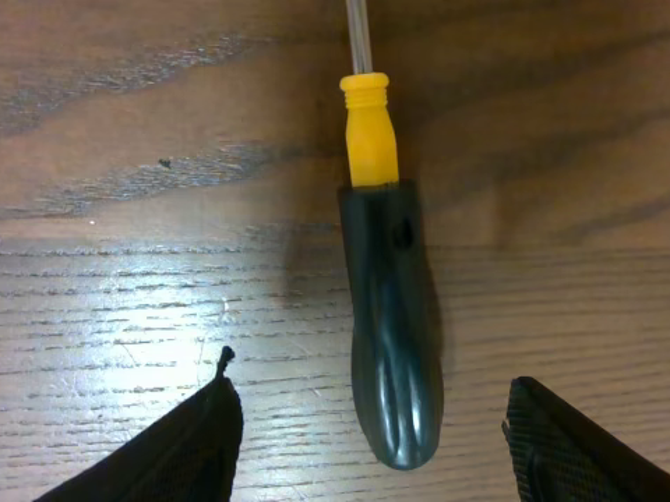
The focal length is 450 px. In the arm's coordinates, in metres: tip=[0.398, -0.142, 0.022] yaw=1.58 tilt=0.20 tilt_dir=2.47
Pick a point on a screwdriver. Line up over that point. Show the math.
Screwdriver: pixel (395, 347)
Going straight down, the gripper lands at: (361, 371)
Offset right in the image ~ 0.007 m
Offset up in the image ~ 0.008 m
Image right, in the arm's axes = (cos(yaw), sin(yaw)) = (cos(1.58), sin(1.58)) = (-0.009, 1.000)
Image up, in the arm's axes = (-sin(yaw), cos(yaw)) = (-1.000, -0.009)
Move = offset right * image right + offset up * image up = 0.007 * (-0.009, 1.000) + 0.008 * (-1.000, -0.009) = (-0.008, 0.007) m
New position = tip + move = (0.398, -0.142) + (-0.008, 0.007) = (0.390, -0.135) m
Length of the move = sqrt((-0.008)**2 + 0.007**2) = 0.011 m
Already lined up (within 0.02 m)? 0.011 < 0.02, so yes
